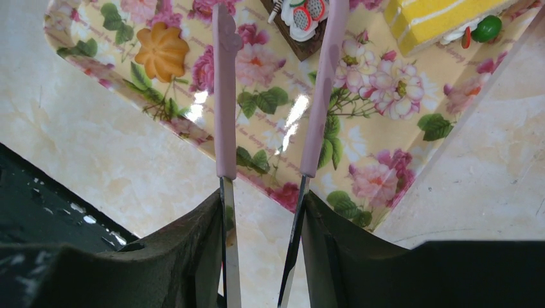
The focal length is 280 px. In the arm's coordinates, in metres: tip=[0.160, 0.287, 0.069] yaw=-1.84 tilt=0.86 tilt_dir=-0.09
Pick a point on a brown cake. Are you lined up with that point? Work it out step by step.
Brown cake: at (301, 19)
Where the gripper would land if lowered straight down: (281, 182)
Error right in the image ≈ 0.019 m
Error up in the image ≈ 0.094 m
Image right, in the arm's axes = (cos(yaw), sin(yaw)) = (cos(-1.84), sin(-1.84)) = (-0.266, -0.964)
Image up, in the arm's axes = (-sin(yaw), cos(yaw)) = (0.964, -0.266)
Move = error right × image right + error up × image up = 0.019 × (-0.266, -0.964) + 0.094 × (0.964, -0.266) = (0.086, -0.043) m
New position = tip + move = (0.160, 0.287) + (0.086, -0.043) = (0.246, 0.244) m
Length of the move = √(0.086² + (-0.043)²) = 0.096 m
Lined up (within 0.02 m)? 0.096 ≥ 0.02, so no
